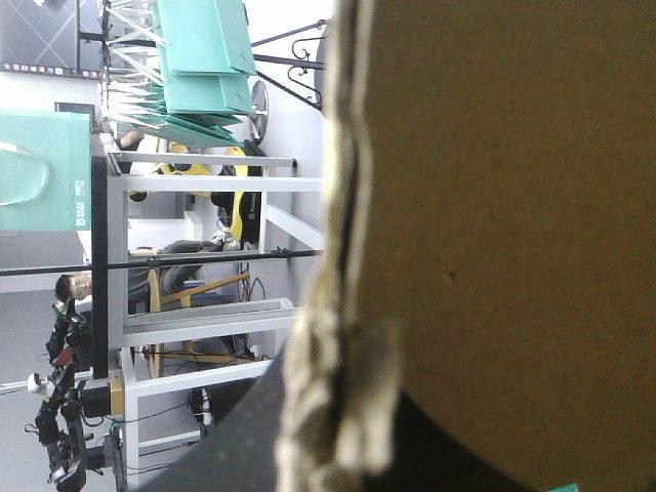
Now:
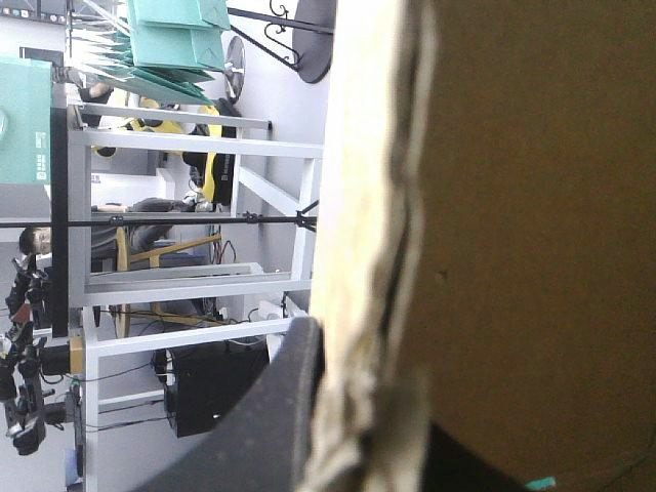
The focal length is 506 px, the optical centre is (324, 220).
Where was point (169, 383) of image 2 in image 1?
[206, 423]
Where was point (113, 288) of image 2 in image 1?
[149, 328]
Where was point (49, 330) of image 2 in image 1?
[89, 372]
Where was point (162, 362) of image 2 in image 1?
[198, 401]
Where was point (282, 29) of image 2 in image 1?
[304, 71]
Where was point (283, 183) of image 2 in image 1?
[309, 218]
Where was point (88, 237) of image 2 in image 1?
[126, 279]
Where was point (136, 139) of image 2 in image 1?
[169, 182]
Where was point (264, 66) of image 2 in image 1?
[288, 106]
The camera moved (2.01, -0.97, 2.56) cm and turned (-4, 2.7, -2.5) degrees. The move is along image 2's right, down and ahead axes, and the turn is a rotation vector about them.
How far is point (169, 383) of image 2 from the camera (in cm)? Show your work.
Match in image 1: (206, 423)
Lens distortion: small
Without the rotation = (206, 423) rotated by (4, -2.7, 2.5) degrees = (176, 380)
Parallax in x = 176 - 169 = 7 px, too small to triangulate
Estimated depth ≈ 213.3 cm
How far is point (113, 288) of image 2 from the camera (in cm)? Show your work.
Match in image 1: (149, 328)
Lens distortion: small
Without the rotation = (149, 328) rotated by (4, -2.7, 2.5) degrees = (120, 285)
Parallax in x = 120 - 113 = 7 px, too small to triangulate
Estimated depth ≈ 185.4 cm
